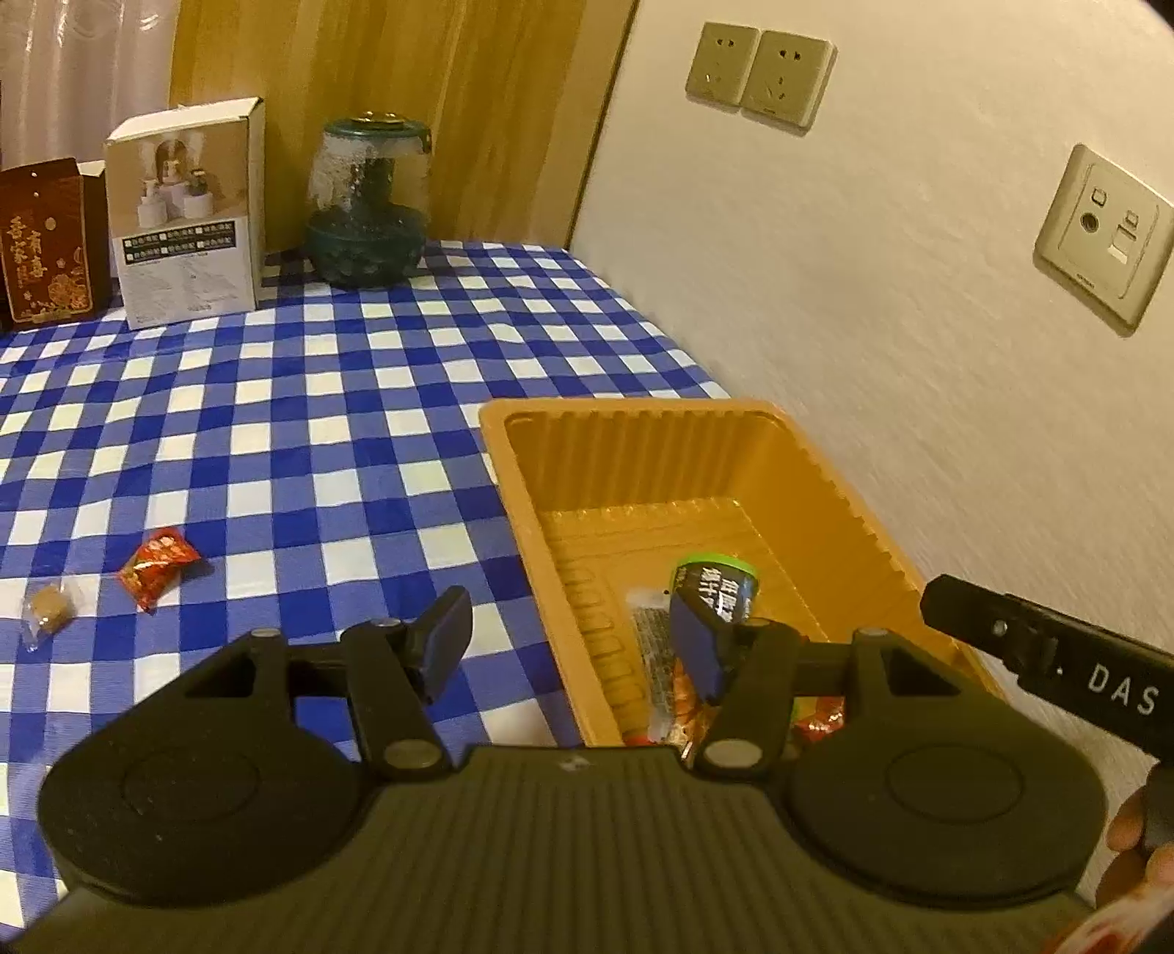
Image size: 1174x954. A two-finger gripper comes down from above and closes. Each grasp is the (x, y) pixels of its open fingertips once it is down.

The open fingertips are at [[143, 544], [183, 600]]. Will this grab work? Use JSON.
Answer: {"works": true}

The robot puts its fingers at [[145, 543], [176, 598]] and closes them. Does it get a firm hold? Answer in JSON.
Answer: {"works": true}

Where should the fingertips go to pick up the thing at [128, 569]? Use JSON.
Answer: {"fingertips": [[119, 608], [200, 535]]}

